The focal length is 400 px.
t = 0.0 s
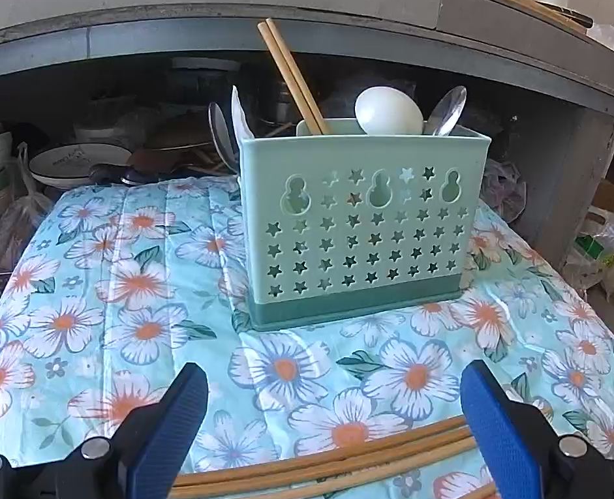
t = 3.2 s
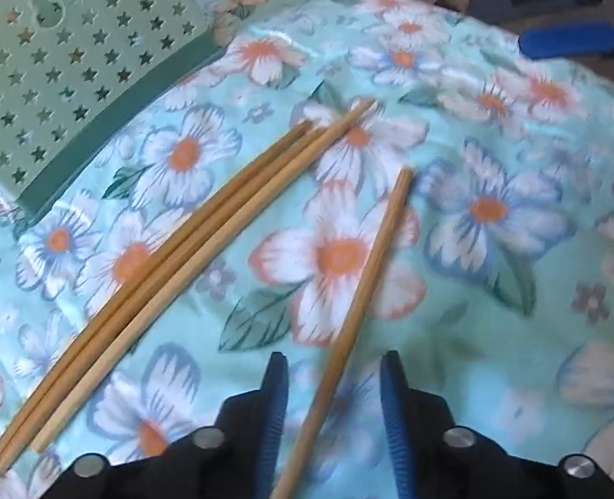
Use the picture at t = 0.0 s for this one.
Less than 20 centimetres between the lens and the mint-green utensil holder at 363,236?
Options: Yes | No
No
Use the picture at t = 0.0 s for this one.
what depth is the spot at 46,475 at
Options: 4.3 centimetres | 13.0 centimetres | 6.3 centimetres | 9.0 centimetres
6.3 centimetres
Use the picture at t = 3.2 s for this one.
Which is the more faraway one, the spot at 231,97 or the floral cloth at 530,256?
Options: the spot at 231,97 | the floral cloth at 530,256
the spot at 231,97
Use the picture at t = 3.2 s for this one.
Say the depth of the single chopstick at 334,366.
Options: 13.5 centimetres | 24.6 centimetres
13.5 centimetres
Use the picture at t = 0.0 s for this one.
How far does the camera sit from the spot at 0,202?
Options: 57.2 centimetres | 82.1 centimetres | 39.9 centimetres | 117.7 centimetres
57.2 centimetres
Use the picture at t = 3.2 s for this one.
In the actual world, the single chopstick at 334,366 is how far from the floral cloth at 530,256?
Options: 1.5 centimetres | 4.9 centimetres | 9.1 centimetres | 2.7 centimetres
9.1 centimetres
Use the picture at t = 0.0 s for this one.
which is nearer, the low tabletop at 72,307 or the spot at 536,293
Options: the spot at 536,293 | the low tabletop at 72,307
the low tabletop at 72,307
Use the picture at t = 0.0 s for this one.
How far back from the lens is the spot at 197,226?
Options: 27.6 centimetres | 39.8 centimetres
39.8 centimetres
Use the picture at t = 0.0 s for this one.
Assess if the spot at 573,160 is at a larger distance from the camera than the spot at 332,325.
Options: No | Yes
Yes
